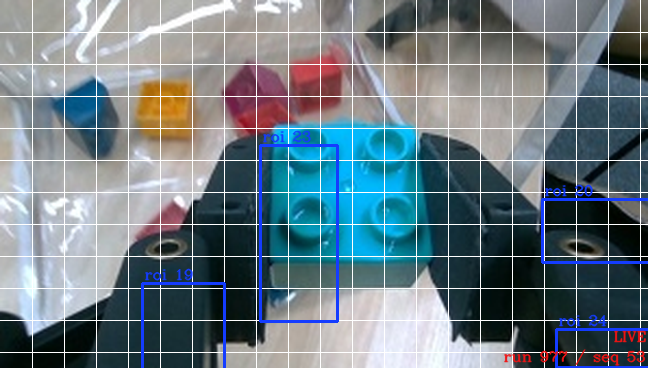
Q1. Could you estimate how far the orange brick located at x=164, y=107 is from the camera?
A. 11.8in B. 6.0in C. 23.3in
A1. A

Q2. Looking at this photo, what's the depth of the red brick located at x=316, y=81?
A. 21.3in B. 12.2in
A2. B

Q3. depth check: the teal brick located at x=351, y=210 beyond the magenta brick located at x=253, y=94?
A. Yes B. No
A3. B

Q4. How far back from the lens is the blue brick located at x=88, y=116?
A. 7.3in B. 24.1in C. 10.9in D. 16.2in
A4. C

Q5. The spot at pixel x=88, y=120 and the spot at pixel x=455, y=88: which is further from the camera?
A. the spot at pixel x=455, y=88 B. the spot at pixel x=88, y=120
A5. A

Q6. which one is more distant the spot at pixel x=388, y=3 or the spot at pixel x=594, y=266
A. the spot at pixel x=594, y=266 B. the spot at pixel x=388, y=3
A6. B

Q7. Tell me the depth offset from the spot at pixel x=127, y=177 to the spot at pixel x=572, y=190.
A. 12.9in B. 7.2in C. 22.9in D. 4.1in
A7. D

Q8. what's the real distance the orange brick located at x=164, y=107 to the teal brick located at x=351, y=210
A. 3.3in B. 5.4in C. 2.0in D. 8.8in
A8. D

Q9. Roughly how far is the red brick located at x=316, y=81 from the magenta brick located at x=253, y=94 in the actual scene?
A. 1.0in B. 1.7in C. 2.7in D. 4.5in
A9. B

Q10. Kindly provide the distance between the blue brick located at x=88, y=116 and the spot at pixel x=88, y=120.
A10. 0.1in.

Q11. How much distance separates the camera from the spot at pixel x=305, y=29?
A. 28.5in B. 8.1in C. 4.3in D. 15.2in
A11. D

